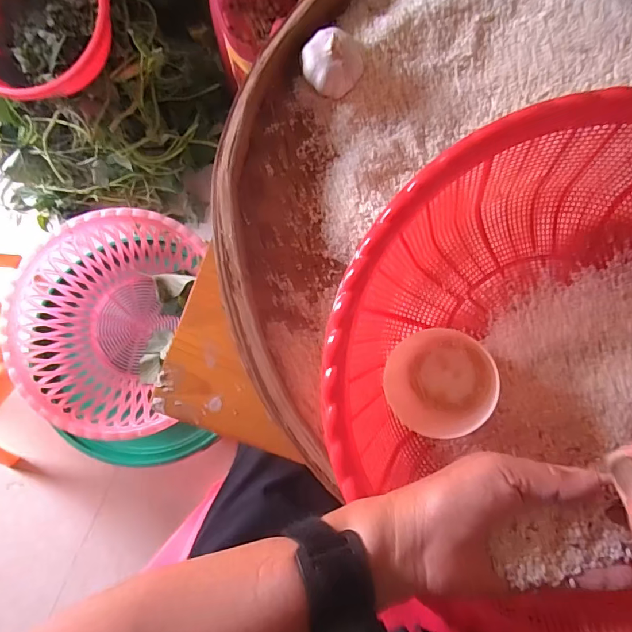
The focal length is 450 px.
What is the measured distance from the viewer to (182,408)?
41.3cm

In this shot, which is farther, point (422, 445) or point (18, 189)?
point (18, 189)

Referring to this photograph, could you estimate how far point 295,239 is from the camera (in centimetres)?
42.5

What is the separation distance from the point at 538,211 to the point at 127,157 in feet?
2.829

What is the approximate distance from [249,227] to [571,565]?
0.350 m

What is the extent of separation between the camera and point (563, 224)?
1.245ft

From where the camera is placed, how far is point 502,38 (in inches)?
16.13

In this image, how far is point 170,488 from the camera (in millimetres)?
984

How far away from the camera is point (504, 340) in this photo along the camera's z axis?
14.95 inches

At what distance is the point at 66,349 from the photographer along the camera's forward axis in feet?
1.975

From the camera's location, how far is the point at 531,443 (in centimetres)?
36.1

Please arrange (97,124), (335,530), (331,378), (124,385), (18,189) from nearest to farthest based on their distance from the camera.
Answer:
(335,530)
(331,378)
(124,385)
(97,124)
(18,189)

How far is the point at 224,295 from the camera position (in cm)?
38.3

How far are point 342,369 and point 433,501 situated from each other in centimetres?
9.4

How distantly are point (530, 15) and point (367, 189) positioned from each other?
0.204 metres

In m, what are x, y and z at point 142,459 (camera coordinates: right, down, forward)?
(-0.236, 0.195, 0.618)

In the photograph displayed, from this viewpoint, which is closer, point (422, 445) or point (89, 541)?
point (422, 445)

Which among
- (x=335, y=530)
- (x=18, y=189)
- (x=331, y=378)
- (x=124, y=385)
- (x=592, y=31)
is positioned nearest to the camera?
(x=335, y=530)

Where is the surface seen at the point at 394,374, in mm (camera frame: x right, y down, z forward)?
(68, 51, 396)

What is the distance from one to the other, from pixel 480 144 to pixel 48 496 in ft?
3.701

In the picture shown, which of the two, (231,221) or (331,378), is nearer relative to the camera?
(331,378)

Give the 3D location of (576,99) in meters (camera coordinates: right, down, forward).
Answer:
(0.153, -0.127, 0.266)

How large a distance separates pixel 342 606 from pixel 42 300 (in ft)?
1.753
